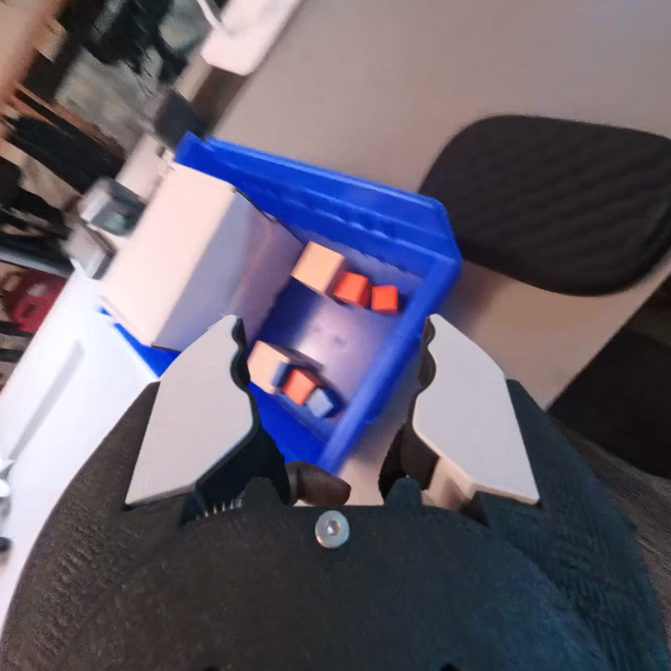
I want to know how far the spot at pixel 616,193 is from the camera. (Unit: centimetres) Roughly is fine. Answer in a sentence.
Relative to the camera, the spot at pixel 616,193 sits at a depth of 20 cm.
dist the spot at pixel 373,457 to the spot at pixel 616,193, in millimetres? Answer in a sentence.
The 3D distance between the spot at pixel 373,457 and the spot at pixel 616,193 comes to 272 mm.
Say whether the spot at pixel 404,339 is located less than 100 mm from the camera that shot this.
no
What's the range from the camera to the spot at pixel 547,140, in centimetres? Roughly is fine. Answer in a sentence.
The camera sees the spot at pixel 547,140 at a depth of 22 cm.
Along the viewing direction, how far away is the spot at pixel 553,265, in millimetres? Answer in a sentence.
The spot at pixel 553,265 is at a depth of 207 mm.
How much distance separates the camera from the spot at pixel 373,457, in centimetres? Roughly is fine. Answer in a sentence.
Relative to the camera, the spot at pixel 373,457 sits at a depth of 25 cm.
